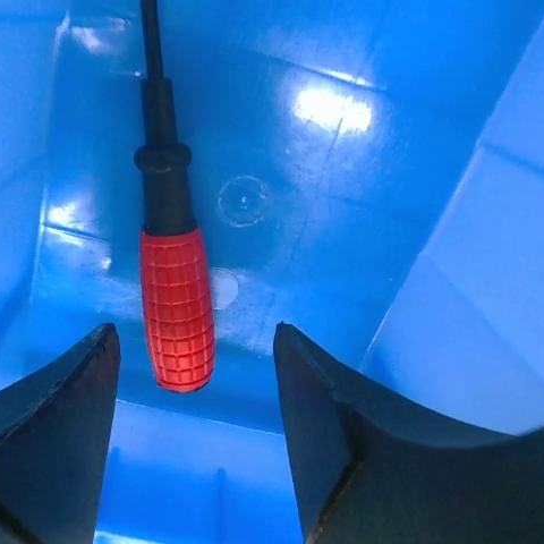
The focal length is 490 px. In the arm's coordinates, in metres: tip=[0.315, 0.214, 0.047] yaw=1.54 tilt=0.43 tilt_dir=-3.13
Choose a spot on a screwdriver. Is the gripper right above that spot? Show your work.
Screwdriver: at (177, 306)
Where the gripper would land: (199, 313)
Gap right in the picture ≈ -0.007 m
Gap up in the picture ≈ 0.004 m
Picture right, in the arm's axes = (cos(yaw), sin(yaw)) = (cos(1.54), sin(1.54)) = (0.031, 1.000)
Picture up, in the arm's axes = (-sin(yaw), cos(yaw)) = (-1.000, 0.031)
Move = gap right * picture right + gap up * picture up = -0.007 * (0.031, 1.000) + 0.004 * (-1.000, 0.031) = (-0.004, -0.007) m
New position = tip + move = (0.315, 0.214) + (-0.004, -0.007) = (0.311, 0.207) m
Length of the move = sqrt((-0.004)^2 + (-0.007)^2) = 0.008 m
Lined up (within 0.02 m)? 0.008 < 0.02, so yes
